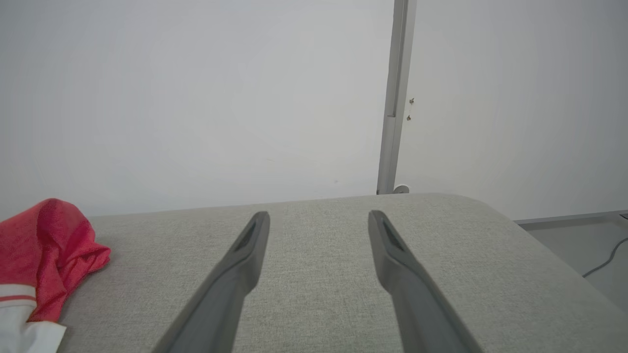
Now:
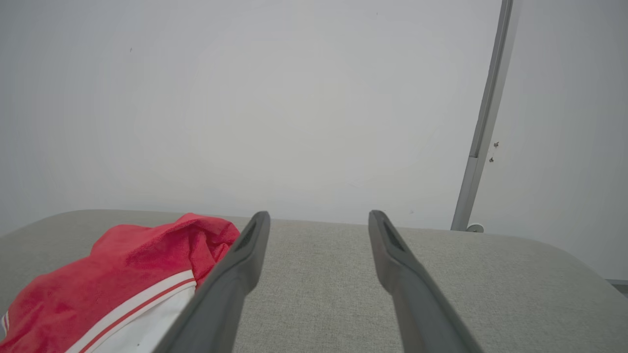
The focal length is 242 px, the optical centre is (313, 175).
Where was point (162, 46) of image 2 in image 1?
out of view
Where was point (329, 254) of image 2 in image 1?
[227, 244]
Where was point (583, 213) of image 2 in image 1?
[494, 162]
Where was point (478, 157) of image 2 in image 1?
[395, 116]
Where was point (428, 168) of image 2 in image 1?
[347, 133]
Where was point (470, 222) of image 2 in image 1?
[396, 184]
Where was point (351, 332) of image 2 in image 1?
[236, 342]
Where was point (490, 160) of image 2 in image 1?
[408, 118]
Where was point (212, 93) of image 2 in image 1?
[70, 62]
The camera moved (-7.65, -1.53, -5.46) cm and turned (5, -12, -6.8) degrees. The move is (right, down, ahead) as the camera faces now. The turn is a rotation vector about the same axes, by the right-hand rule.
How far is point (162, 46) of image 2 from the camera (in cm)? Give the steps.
In image 1: out of view, so can't triangulate
Estimated depth ≈ 52.3 cm
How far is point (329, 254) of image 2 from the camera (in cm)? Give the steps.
In image 1: (227, 244)
Lens distortion: small
With the camera's turn undone = (227, 244) rotated by (-5, 12, 6.8) degrees = (271, 256)
Parallax in x = 271 - 329 = -58 px
Pixels from centre = 271 - 313 = -42 px
Depth = (focal length · move right - pixels from centre · move ahead) / parallax = (242 · (-7.65) - (-42) · (-5.46)) / (-58) = (-1851.3 - 229.32) / (-58) = -2080.62 / (-58) = 35.9 cm
